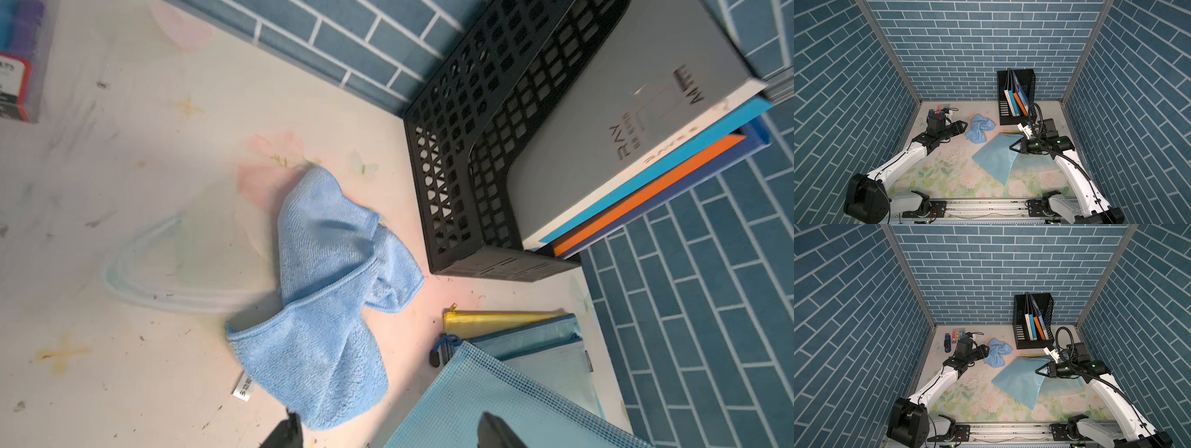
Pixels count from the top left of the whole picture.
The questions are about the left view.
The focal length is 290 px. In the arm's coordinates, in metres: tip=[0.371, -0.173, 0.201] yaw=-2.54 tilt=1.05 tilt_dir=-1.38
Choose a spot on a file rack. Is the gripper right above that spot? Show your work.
File rack: pixel (460, 164)
Going straight down, the gripper lands at: (252, 411)
Error right in the image ≈ 0.177 m
Error up in the image ≈ 0.258 m
Image right, in the arm's axes = (cos(yaw), sin(yaw)) = (cos(-2.54), sin(-2.54)) = (-0.824, -0.566)
Image up, in the arm's axes = (-sin(yaw), cos(yaw)) = (0.566, -0.824)
Move = error right × image right + error up × image up = 0.177 × (-0.824, -0.566) + 0.258 × (0.566, -0.824) = (0.000, -0.313) m
Goal = tip + move = (0.371, -0.173) + (0.000, -0.313) = (0.371, -0.486) m
Distance to move = √(0.000² + (-0.313)²) = 0.313 m
Lined up (within 0.02 m)? 0.313 ≥ 0.02, so no
